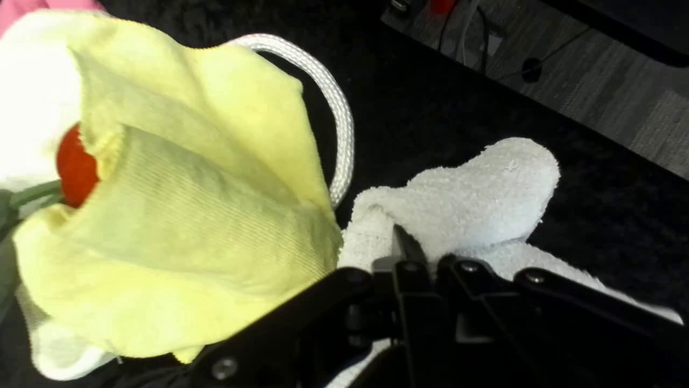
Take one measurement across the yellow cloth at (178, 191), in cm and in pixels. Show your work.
Physical size ≈ 21.7 cm
Opposite edges: (172, 351), (185, 47)
Apparent size = sqrt((185 - 172)^2 + (351 - 47)^2) = 304 px
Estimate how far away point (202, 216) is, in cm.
18.3
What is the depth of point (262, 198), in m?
0.212
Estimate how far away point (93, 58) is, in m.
0.258
